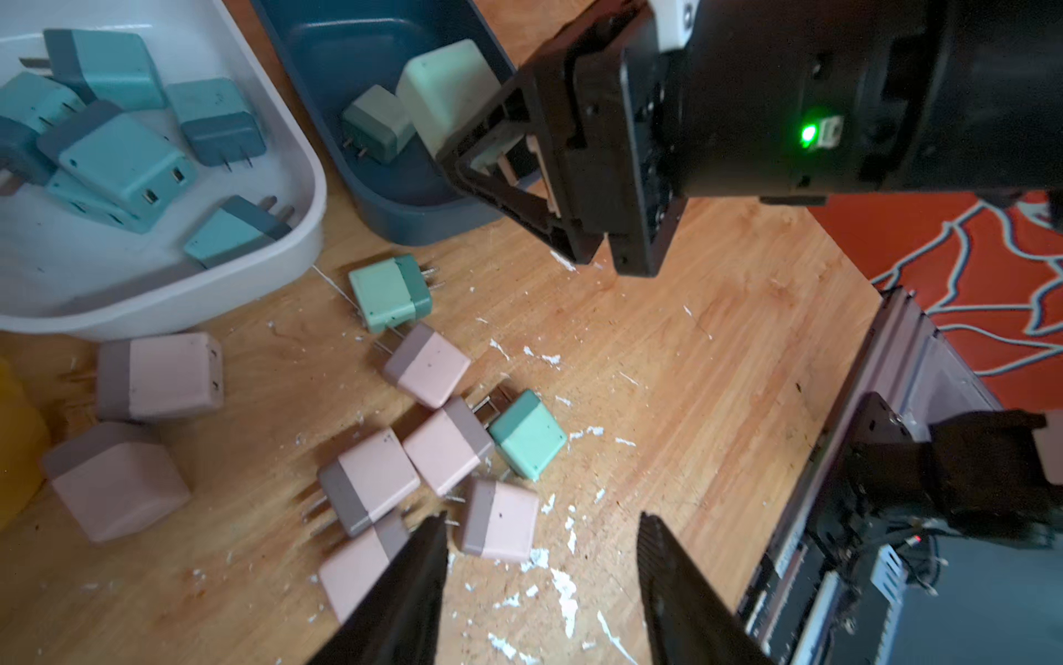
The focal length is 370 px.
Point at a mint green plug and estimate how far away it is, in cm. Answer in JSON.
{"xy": [529, 437], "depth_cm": 25.4}
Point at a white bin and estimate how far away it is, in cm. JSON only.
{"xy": [105, 261], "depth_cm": 22.6}
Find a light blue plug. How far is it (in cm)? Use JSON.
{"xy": [241, 227], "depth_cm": 23.3}
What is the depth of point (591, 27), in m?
0.10
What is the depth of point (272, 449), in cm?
22.5
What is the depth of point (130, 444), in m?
0.18
